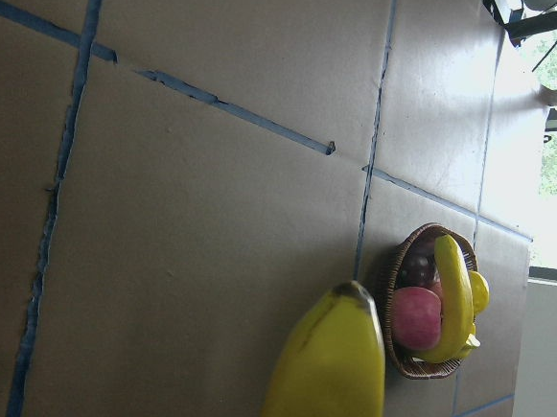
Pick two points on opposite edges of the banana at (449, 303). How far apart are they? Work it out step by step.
Actual span ≈ 15.1 cm
Edge pixels: (437, 363), (460, 249)
Span in the image = √((460 - 437)² + (363 - 249)²) = 116 px
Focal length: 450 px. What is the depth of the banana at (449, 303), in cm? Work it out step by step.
Distance from the camera = focal length · actual span / span in the image = 450 · 15.1 / 116 = 58.6 cm
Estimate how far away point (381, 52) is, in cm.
60.2
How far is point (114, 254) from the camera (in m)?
0.347
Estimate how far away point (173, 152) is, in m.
0.381
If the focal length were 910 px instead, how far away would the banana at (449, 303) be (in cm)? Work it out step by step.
Distance from the camera = focal length · actual span / span in the image = 910 · 15.1 / 116 = 118.5 cm
